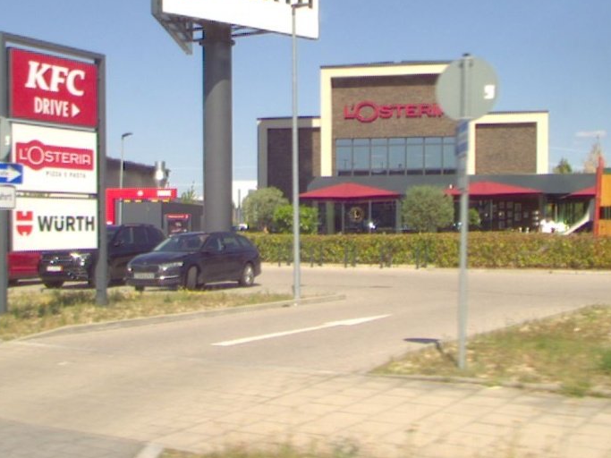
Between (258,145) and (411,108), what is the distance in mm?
8303

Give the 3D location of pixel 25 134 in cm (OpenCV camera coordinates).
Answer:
(-460, -149, 1411)

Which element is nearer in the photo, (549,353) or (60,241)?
(549,353)

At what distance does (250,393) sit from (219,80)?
29.4 m

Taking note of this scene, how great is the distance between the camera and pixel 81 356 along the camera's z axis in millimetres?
9911

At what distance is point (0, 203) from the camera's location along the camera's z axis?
12054 mm

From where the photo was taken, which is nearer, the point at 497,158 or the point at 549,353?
the point at 549,353

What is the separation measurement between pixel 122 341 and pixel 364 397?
472cm

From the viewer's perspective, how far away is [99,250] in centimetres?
1568

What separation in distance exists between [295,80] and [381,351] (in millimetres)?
9334

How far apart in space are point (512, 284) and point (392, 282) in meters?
3.57

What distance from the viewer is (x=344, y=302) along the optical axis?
17861mm

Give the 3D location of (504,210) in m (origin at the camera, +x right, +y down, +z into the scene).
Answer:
(10.10, -0.89, 46.16)

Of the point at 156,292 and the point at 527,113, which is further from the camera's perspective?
the point at 527,113

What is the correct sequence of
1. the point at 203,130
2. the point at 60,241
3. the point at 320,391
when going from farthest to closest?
the point at 203,130, the point at 60,241, the point at 320,391

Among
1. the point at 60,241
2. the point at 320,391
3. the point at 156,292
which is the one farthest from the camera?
the point at 156,292

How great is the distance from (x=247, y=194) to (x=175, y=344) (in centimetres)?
2947

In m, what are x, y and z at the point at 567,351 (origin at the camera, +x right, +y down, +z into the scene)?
(2.82, 1.28, 9.75)

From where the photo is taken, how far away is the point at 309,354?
9.91 metres

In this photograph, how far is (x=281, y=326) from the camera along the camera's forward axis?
518 inches

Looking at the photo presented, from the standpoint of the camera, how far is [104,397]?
7.70 meters

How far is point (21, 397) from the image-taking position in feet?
25.2

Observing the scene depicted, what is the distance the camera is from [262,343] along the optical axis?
11008mm
